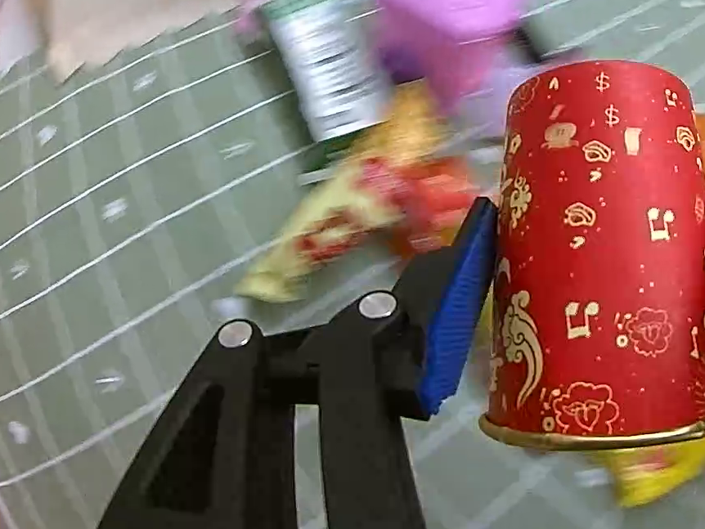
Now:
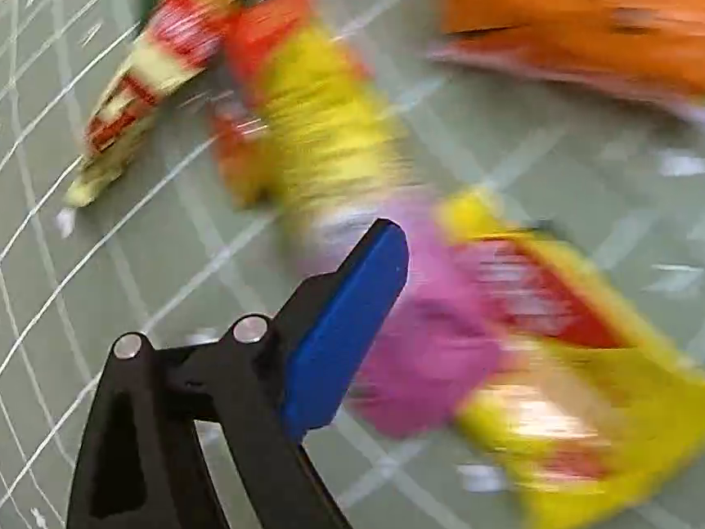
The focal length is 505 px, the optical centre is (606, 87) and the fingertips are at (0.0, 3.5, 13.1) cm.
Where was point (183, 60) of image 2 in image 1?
[394, 208]
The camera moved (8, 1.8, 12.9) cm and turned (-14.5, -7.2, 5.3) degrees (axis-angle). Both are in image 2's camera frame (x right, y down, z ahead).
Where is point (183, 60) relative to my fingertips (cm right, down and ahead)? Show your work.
Match in image 1: (394, 208)
Lens distortion: too large to triangulate
Depth: about 14.2 cm
Right of the camera: about -16.2 cm
Down from the camera: about -1.0 cm
From the fingertips = (right, down, depth) - fingertips = (-16.2, -1.0, 14.2) - (0.0, 3.5, 13.1) = (-16.2, -4.5, 1.1) cm
Between the fingers? no
